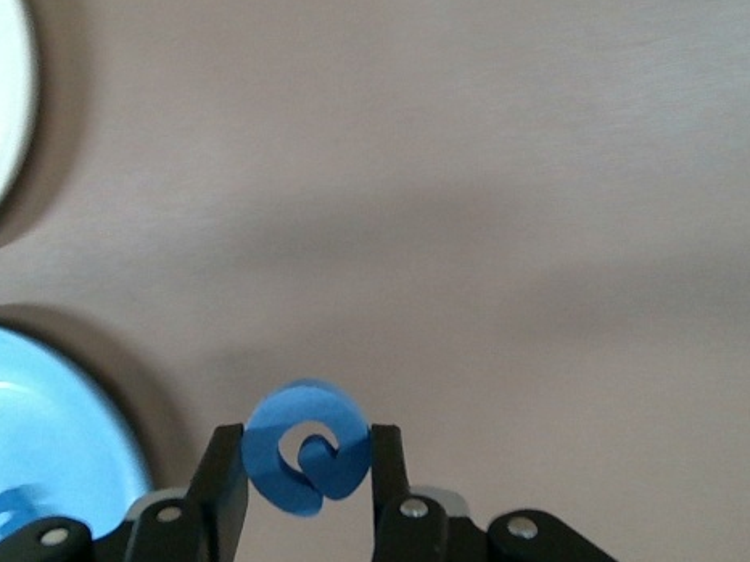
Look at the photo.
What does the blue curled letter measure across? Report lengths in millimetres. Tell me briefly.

Around 30 millimeters across.

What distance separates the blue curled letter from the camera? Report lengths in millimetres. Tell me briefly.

Somewhere near 147 millimeters.

